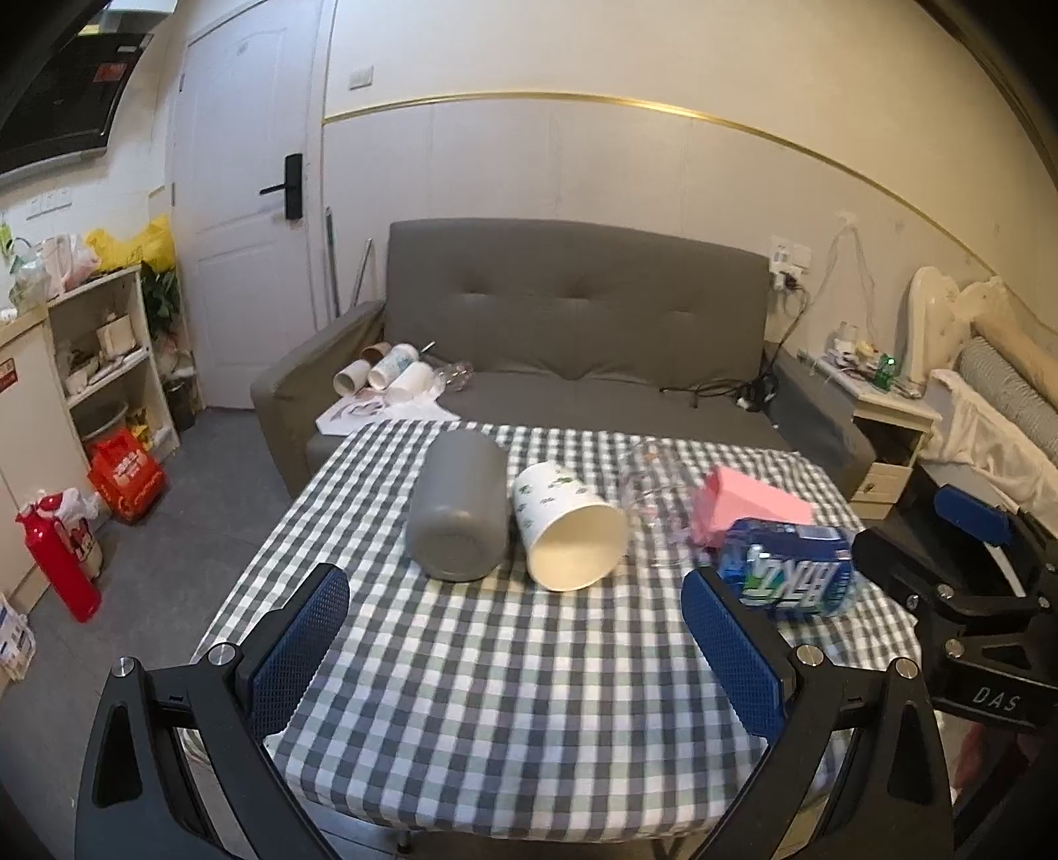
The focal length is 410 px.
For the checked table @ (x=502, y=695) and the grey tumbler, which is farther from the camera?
The grey tumbler.
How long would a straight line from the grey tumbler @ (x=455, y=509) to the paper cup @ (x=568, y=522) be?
7 centimeters.
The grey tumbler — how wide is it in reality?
7 centimeters.
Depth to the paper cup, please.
26 centimeters.
